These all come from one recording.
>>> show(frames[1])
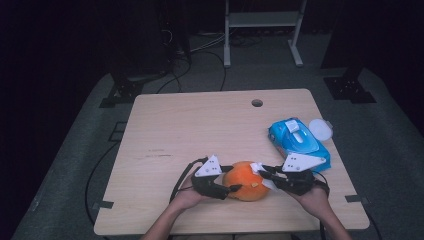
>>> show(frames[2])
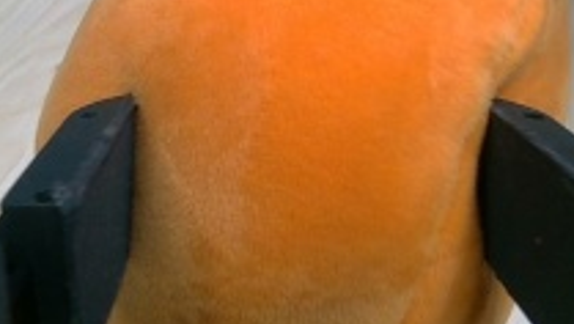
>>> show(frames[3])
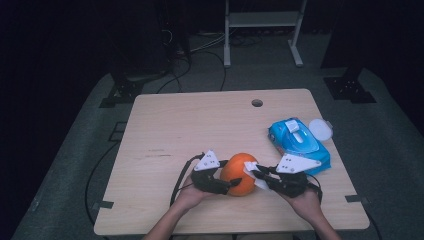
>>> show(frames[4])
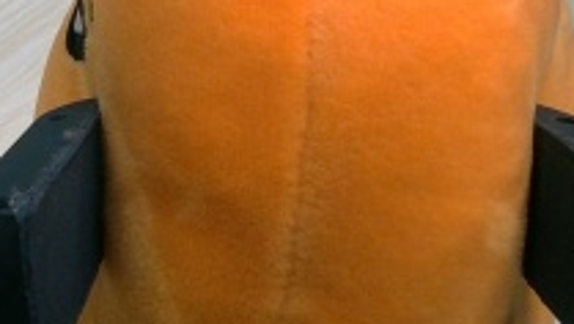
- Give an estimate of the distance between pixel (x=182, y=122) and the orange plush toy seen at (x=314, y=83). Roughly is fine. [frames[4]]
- roughly 17 millimetres
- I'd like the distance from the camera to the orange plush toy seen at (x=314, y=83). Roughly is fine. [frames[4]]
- roughly 68 millimetres
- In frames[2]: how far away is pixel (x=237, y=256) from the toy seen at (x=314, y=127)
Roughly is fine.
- roughly 20 millimetres
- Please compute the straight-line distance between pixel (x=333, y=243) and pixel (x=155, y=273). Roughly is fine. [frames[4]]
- roughly 23 millimetres
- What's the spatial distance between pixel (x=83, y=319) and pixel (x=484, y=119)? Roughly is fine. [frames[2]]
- roughly 62 millimetres
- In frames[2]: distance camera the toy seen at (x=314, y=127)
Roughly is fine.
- roughly 79 millimetres
